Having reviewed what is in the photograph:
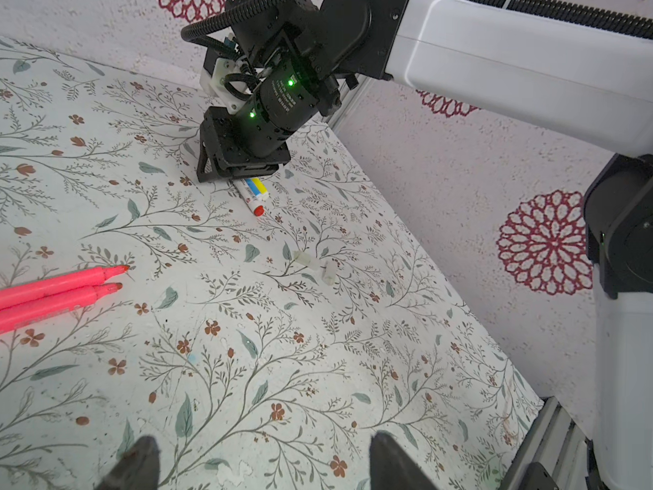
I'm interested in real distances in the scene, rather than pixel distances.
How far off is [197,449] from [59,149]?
32.3cm

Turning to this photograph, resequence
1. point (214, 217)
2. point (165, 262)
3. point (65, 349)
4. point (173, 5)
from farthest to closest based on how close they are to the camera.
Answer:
point (173, 5)
point (214, 217)
point (165, 262)
point (65, 349)

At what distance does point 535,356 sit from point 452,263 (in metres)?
0.212

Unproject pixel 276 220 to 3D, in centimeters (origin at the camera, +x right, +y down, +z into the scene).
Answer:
(-7.7, -3.3, 48.9)

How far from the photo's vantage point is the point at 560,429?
613 mm

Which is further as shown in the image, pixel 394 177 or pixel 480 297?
pixel 394 177

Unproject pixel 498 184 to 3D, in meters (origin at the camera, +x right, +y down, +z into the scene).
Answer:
(0.318, -0.106, 0.713)

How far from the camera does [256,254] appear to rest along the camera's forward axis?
1.367ft

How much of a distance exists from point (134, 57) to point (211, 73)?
244 millimetres

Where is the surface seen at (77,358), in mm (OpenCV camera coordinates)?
(-189, 80, 221)

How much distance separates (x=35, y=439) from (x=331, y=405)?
0.254 m

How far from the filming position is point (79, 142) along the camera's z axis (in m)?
0.345

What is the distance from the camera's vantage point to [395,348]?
18.68 inches

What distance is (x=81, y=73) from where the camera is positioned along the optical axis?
42.0 cm

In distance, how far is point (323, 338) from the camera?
399 millimetres

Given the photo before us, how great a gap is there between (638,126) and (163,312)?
36.5 centimetres

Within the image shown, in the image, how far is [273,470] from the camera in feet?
0.877

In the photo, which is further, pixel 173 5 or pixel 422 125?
pixel 422 125

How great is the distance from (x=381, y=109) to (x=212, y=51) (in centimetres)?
53.4

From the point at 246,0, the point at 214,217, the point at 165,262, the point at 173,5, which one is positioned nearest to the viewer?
the point at 246,0

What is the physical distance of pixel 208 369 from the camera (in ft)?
0.927

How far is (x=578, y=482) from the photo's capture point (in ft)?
1.799

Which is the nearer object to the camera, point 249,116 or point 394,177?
point 249,116
